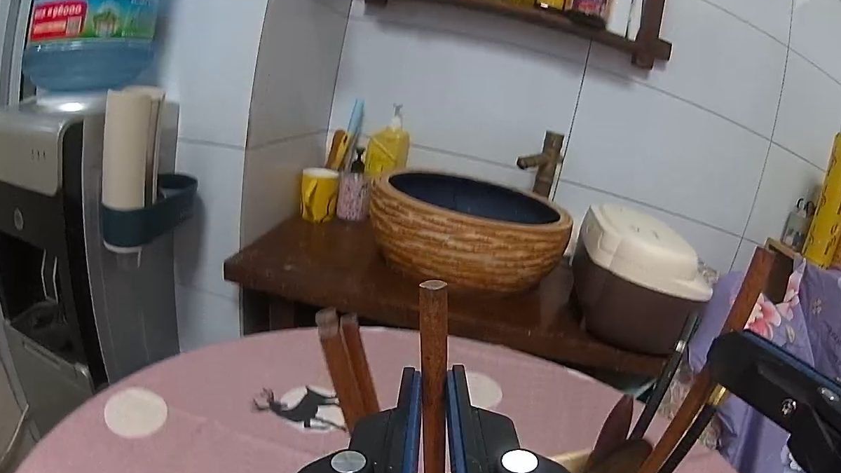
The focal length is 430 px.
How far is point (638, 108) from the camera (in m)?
0.923
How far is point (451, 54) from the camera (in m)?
0.931
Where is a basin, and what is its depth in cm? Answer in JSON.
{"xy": [466, 231], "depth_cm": 64.0}
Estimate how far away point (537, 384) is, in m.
0.527
